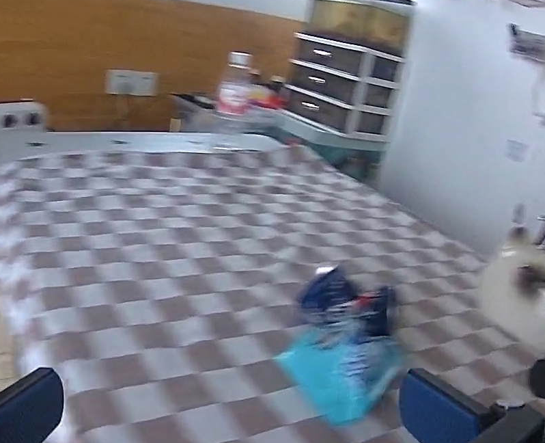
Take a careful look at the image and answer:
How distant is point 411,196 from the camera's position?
1.625m

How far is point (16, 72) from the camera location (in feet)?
4.678

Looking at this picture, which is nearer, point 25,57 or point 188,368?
point 188,368

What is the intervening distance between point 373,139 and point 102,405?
4.692 feet

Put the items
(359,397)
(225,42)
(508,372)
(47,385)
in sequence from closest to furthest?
(47,385) < (359,397) < (508,372) < (225,42)

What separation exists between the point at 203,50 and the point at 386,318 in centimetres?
152.1

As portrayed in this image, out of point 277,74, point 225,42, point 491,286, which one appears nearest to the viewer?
point 491,286

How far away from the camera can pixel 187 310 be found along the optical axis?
497 millimetres

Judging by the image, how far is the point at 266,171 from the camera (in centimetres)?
99.3

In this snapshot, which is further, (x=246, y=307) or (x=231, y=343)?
(x=246, y=307)

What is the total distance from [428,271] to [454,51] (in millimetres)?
993

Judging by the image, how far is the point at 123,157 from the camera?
2.837ft

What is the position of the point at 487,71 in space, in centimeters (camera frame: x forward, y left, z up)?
(134.7, -62.7, 43.9)

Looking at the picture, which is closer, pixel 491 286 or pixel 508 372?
pixel 508 372

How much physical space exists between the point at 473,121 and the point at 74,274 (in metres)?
1.255

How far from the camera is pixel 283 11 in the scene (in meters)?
1.912

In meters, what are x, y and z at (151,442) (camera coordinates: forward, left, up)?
(0.324, 0.083, -0.154)

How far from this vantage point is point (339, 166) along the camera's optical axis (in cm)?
161.6

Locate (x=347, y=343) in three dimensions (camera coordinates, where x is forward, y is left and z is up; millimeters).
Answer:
(414, -63, -101)

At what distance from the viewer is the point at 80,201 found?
0.697 metres

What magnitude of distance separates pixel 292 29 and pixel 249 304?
1.681 m

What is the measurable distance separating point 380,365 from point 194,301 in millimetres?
206

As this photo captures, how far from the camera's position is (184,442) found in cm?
33.1
